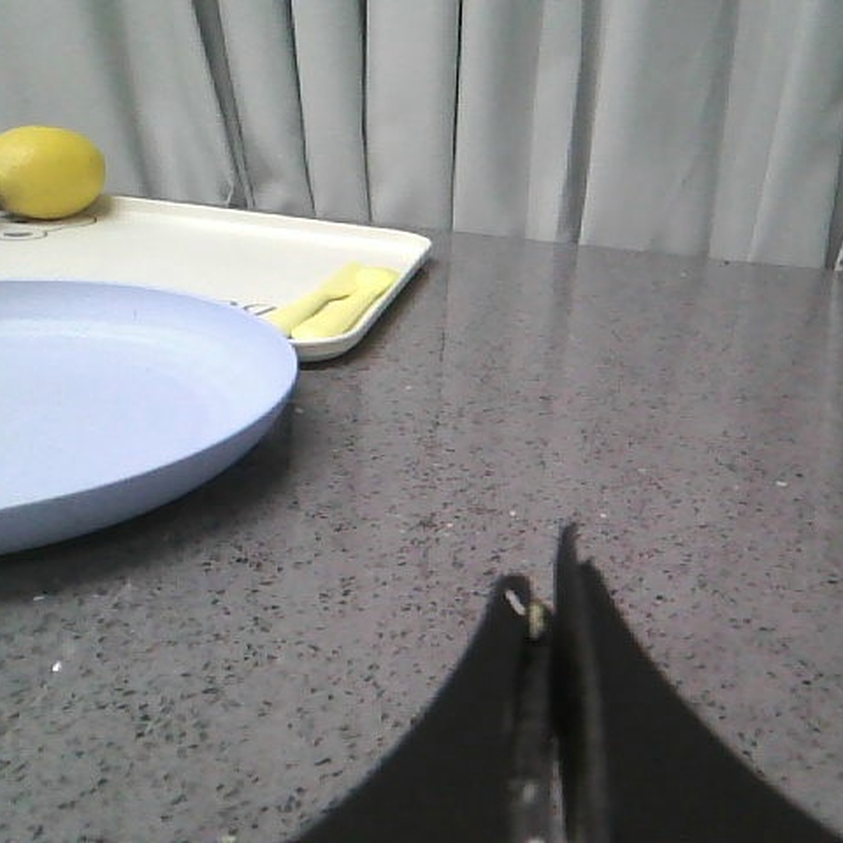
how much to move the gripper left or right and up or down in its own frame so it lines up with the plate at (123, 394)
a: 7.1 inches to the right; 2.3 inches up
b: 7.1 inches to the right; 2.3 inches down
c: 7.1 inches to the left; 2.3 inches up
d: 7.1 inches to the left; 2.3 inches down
d
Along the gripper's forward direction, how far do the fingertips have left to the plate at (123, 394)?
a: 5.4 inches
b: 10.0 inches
b
